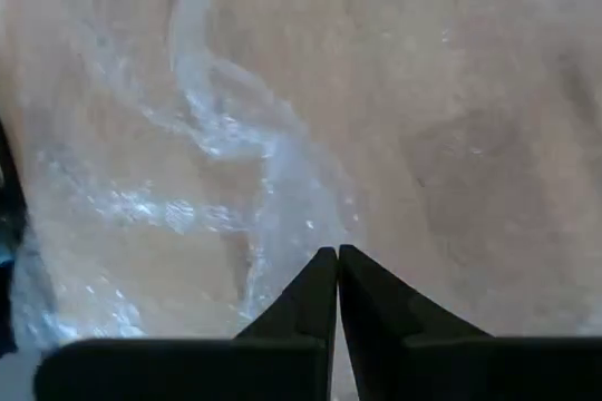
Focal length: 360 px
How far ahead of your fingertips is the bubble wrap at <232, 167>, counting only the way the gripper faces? 5.1 cm
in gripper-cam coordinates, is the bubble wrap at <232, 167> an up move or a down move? Up
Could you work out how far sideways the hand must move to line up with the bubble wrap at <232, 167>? Left: 4.2 cm
